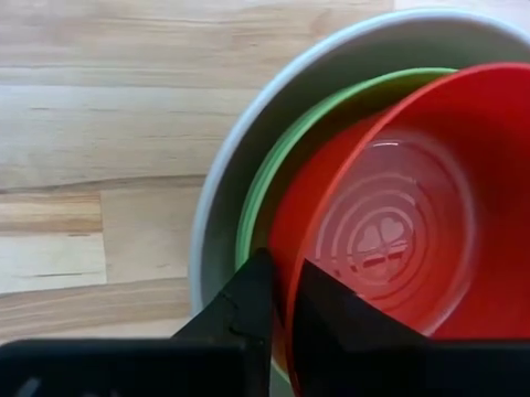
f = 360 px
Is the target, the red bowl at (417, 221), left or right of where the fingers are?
Right

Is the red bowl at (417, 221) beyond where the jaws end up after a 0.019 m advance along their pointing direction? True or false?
True

